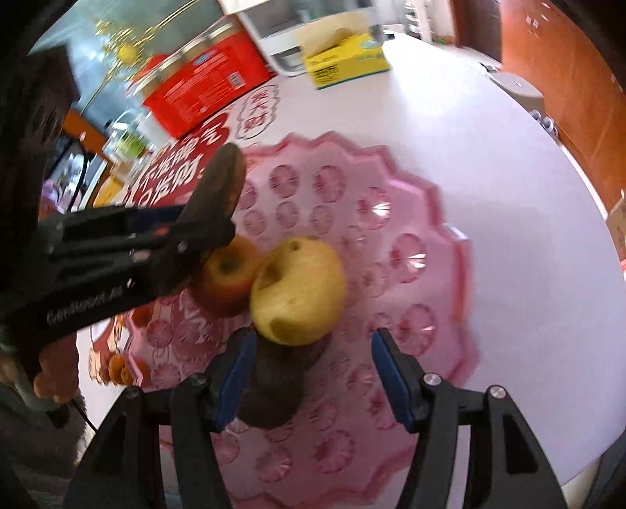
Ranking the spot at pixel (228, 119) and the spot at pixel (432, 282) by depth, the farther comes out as the spot at pixel (228, 119).
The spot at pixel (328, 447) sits 4.4 inches from the camera.
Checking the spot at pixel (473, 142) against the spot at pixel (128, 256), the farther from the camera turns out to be the spot at pixel (473, 142).
